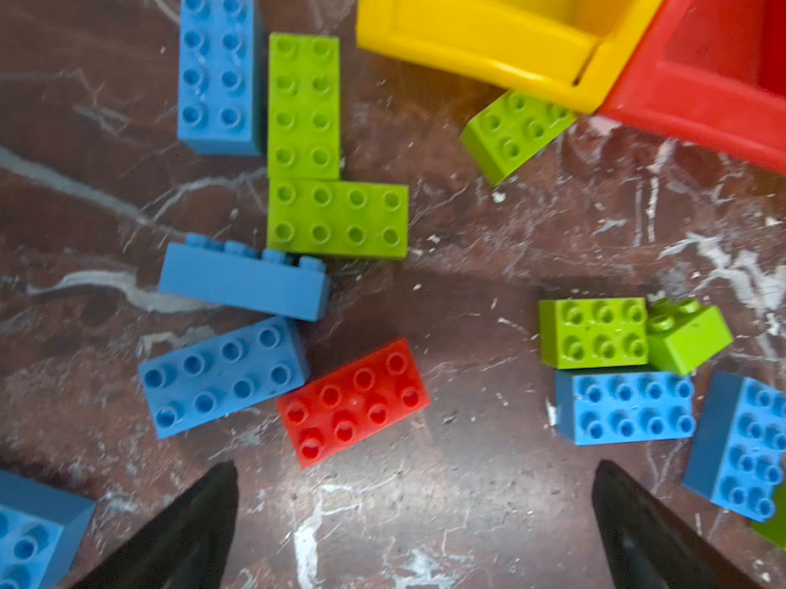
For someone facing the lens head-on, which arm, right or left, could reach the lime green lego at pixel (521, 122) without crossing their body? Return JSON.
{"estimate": "left"}
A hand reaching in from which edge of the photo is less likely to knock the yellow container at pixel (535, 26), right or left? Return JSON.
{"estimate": "left"}
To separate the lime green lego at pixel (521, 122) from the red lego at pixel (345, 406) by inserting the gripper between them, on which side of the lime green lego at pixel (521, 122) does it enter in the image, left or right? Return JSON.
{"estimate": "left"}
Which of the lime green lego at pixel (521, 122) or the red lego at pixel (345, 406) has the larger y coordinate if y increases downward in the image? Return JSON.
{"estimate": "the red lego"}
